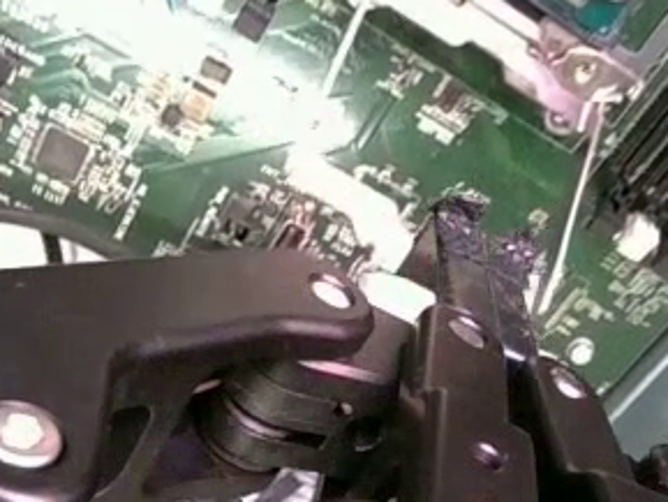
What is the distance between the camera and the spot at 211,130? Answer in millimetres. 231 mm
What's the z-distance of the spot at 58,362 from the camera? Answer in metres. 0.081 m
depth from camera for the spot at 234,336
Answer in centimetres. 9.9 cm
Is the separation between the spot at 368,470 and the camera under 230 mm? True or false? True
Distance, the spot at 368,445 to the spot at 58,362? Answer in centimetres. 4.6 cm
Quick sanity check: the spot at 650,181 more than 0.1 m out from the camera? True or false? True
